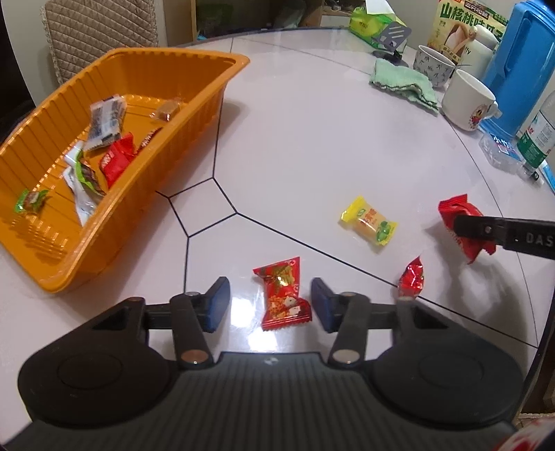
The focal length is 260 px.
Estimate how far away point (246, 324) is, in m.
0.17
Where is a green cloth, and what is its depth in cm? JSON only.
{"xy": [413, 85], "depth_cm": 32.6}
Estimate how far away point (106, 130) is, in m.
0.22
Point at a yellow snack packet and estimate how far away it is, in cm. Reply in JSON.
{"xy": [365, 220], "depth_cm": 20.2}
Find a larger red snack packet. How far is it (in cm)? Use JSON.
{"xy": [457, 205], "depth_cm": 18.7}
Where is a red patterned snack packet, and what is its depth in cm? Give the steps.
Location: (286, 309)
Endpoints: (274, 263), (288, 325)
Size in pixels = sqrt((288 - 274)^2 + (325 - 263)^2) = 64 px
Physical size: about 4.3 cm
Depth = focal length * physical size / size in pixels = 260 * 4.3 / 64 = 17.5 cm
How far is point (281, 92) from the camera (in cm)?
31.5
